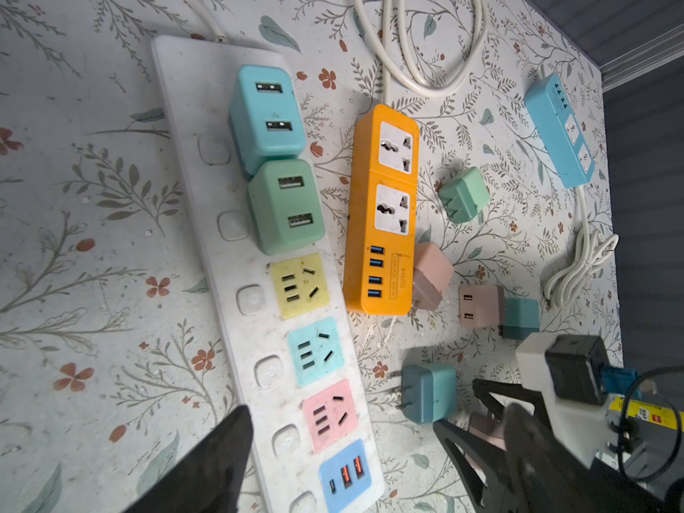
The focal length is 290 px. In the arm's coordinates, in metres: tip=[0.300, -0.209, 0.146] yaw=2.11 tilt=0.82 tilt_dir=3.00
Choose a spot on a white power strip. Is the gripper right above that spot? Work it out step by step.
White power strip: at (199, 66)
Going straight down, the gripper lands at: (285, 362)
Offset right in the image ≈ -0.057 m
Offset up in the image ≈ 0.160 m
Image right, in the arm's axes = (cos(yaw), sin(yaw)) = (cos(2.11), sin(2.11)) = (-0.513, 0.858)
Image up, in the arm's axes = (-sin(yaw), cos(yaw)) = (-0.858, -0.513)
Move = offset right × image right + offset up × image up = -0.057 × (-0.513, 0.858) + 0.160 × (-0.858, -0.513) = (-0.108, -0.131) m
Goal = tip + move = (0.300, -0.209) + (-0.108, -0.131) = (0.192, -0.340) m
Length of the move = √((-0.108)² + (-0.131)²) = 0.170 m
Lined up (within 0.02 m)? 0.170 ≥ 0.02, so no
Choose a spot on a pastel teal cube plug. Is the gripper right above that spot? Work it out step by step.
Pastel teal cube plug: at (464, 195)
Going straight down, the gripper lands at: (285, 362)
Offset right in the image ≈ 0.172 m
Offset up in the image ≈ 0.132 m
Image right, in the arm's axes = (cos(yaw), sin(yaw)) = (cos(2.11), sin(2.11)) = (-0.513, 0.858)
Image up, in the arm's axes = (-sin(yaw), cos(yaw)) = (-0.858, -0.513)
Move = offset right × image right + offset up × image up = 0.172 × (-0.513, 0.858) + 0.132 × (-0.858, -0.513) = (-0.201, 0.080) m
Goal = tip + move = (0.300, -0.209) + (-0.201, 0.080) = (0.099, -0.129) m
Length of the move = √((-0.201)² + 0.080²) = 0.216 m
Lined up (within 0.02 m)? 0.216 ≥ 0.02, so no
